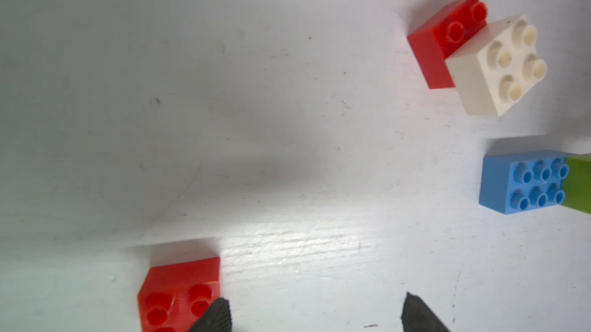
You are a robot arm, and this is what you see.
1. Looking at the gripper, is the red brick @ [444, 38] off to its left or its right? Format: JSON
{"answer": "right"}
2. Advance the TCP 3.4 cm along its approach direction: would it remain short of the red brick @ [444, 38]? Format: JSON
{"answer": true}
